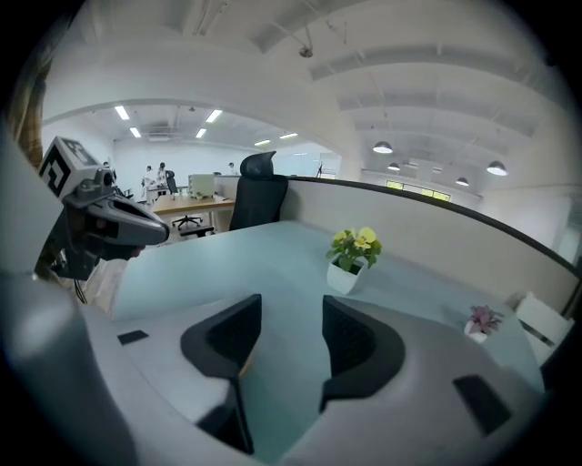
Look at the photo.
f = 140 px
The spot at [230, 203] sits 124.2 centimetres from the camera.
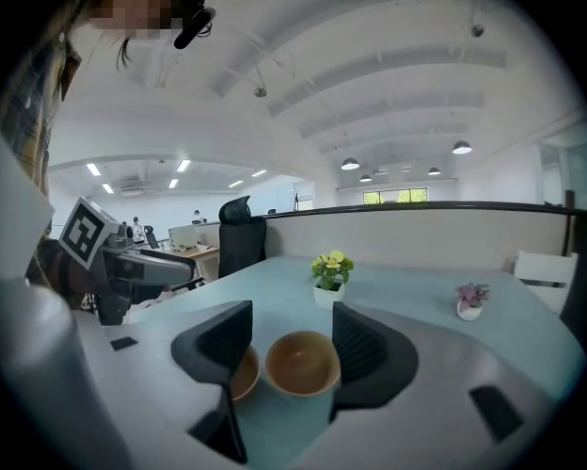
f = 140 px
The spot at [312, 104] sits 272.9 centimetres from the camera.
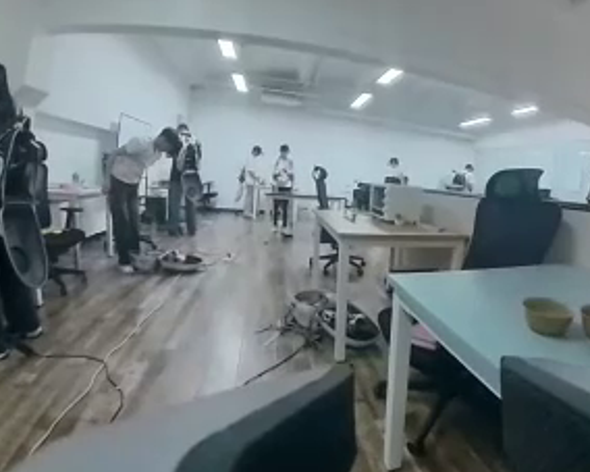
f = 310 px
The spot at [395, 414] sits 92.9 centimetres from the camera.
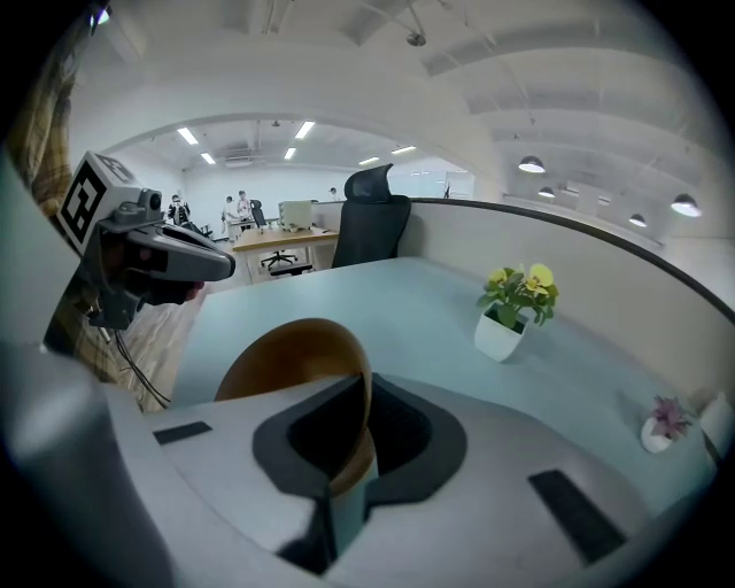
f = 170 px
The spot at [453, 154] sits 308.5 centimetres from the camera.
